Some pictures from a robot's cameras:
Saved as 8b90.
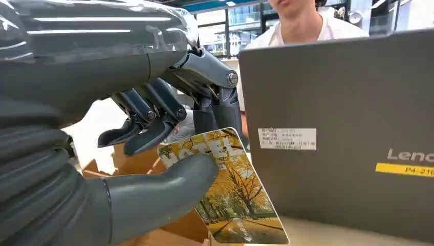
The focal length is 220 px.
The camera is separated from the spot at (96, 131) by 587 millimeters.
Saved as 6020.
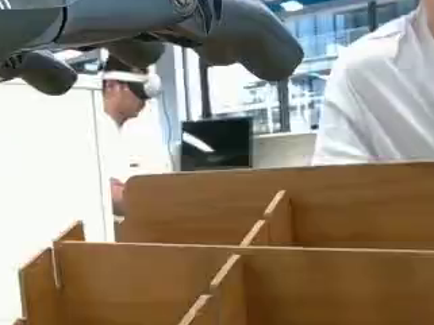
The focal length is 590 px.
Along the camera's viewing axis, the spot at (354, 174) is 253 millimeters out.
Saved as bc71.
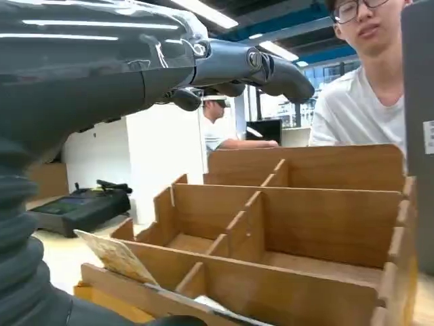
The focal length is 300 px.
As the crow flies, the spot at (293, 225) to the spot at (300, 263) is 27 millimeters.
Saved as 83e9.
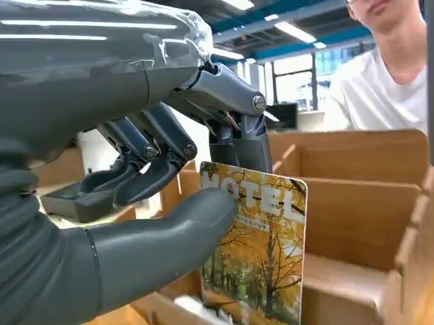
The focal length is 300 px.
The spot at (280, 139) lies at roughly 260 millimeters from the camera.
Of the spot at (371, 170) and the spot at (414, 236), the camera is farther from the spot at (371, 170).
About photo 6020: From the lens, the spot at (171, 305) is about 251 millimeters away.
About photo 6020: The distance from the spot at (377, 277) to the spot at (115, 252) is 113 millimeters.
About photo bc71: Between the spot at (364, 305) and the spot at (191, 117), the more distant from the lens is the spot at (191, 117).
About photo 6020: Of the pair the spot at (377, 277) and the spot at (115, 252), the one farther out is the spot at (115, 252).
